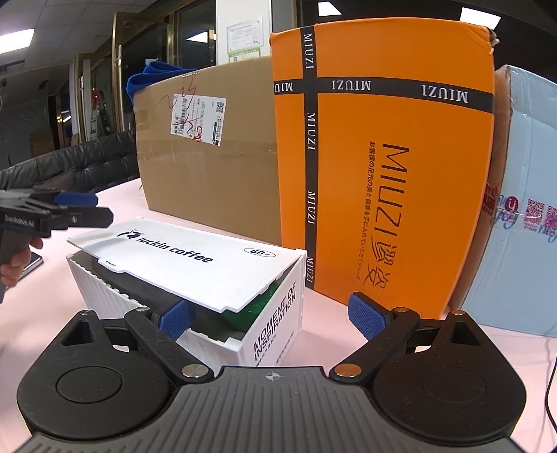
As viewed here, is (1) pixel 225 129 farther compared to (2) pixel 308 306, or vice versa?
(1) pixel 225 129

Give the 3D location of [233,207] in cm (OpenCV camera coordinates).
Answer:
(-6.0, -4.2, 42.2)

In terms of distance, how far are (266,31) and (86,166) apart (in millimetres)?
1612

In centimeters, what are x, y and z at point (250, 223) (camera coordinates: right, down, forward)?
(-3.2, -1.6, 41.7)

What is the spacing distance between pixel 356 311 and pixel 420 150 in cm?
13.3

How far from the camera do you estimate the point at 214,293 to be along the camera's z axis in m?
0.130

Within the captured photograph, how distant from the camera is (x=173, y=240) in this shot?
193 mm

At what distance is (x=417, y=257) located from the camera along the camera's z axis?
20.1 centimetres

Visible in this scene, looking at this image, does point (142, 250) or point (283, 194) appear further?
point (283, 194)

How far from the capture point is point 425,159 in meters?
0.166

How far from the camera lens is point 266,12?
4.169 ft

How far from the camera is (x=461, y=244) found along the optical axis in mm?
168

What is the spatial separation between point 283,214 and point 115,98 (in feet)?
8.921

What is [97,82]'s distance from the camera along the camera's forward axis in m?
3.231

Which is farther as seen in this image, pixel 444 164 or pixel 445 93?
pixel 444 164

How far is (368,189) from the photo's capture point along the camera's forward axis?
211 millimetres

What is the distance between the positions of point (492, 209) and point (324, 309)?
8.30 inches

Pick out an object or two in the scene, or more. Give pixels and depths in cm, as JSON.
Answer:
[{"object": "white coffee box", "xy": [271, 345], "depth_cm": 17.5}]
